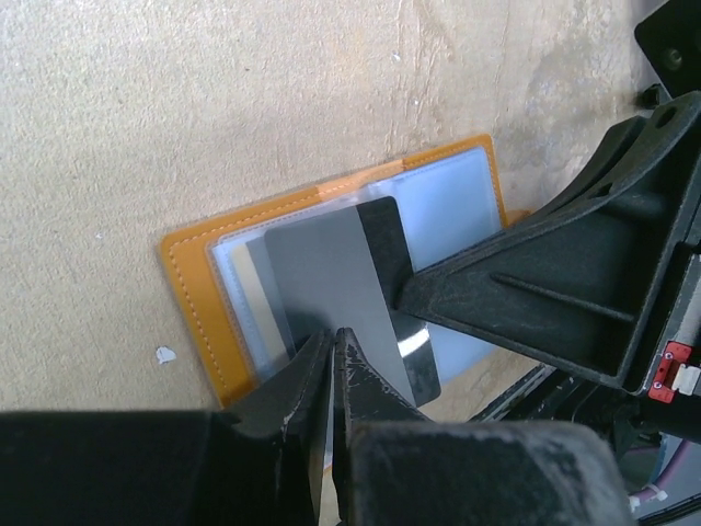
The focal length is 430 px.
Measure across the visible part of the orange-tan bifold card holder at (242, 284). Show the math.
Physical size ≈ 6.4 cm
Edges: (319, 184), (383, 338)
Apparent size = √((383 − 319)² + (338 − 184)²) = 167 px
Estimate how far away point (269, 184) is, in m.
0.15
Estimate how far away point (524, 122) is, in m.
0.23
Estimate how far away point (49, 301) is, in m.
0.11
